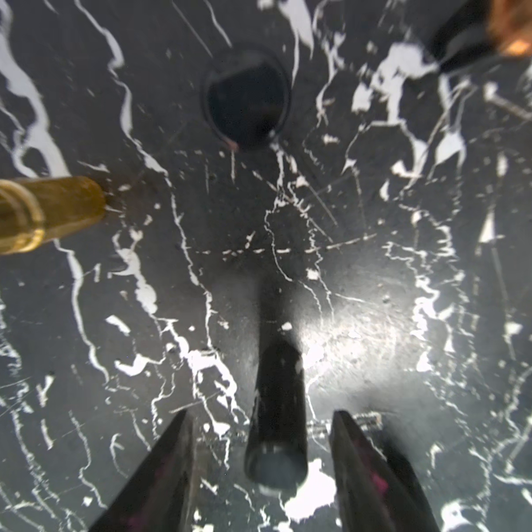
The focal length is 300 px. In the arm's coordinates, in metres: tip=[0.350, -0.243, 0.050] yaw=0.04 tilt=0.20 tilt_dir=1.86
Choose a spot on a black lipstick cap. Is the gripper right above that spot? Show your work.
Black lipstick cap: pixel (279, 428)
Going straight down, the gripper lands at: (266, 427)
Offset right in the image ~ 0.004 m
Offset up in the image ~ 0.004 m
Image right, in the arm's axes = (cos(yaw), sin(yaw)) = (cos(0.04), sin(0.04)) = (0.999, 0.040)
Image up, in the arm's axes = (-sin(yaw), cos(yaw)) = (-0.040, 0.999)
Move = offset right * image right + offset up * image up = 0.004 * (0.999, 0.040) + 0.004 * (-0.040, 0.999) = (0.004, 0.004) m
Goal = tip + move = (0.350, -0.243) + (0.004, 0.004) = (0.354, -0.239) m
Length of the move = sqrt(0.004**2 + 0.004**2) = 0.006 m
Lined up (within 0.02 m)? 0.006 < 0.02, so yes
